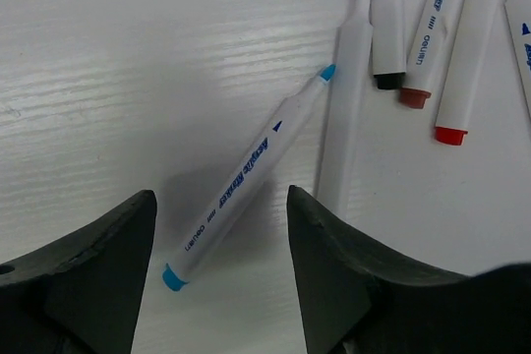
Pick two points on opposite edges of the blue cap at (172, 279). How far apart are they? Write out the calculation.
True size ~ 1.0 cm
Edge pixels: (164, 271), (181, 288)
Apparent size = sqrt((181 - 164)**2 + (288 - 271)**2) = 24 px
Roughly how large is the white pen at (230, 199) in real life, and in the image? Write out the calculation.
True size ~ 11.2 cm
Edge pixels: (168, 286), (327, 67)
Apparent size = sqrt((327 - 168)**2 + (286 - 67)**2) = 271 px
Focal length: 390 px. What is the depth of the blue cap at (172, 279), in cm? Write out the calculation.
Depth = focal length * true size / apparent size = 390 * 1.0 / 24 = 16.2 cm
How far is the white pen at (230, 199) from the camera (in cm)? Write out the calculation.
Depth = focal length * true size / apparent size = 390 * 11.2 / 271 = 16.1 cm
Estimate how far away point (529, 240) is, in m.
0.19
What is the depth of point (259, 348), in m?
0.18
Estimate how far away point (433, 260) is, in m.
0.18
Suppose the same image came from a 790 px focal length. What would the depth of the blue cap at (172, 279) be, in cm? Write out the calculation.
Depth = focal length * true size / apparent size = 790 * 1.0 / 24 = 32.9 cm
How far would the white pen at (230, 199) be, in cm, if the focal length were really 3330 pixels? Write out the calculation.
Depth = focal length * true size / apparent size = 3330 * 11.2 / 271 = 137.6 cm
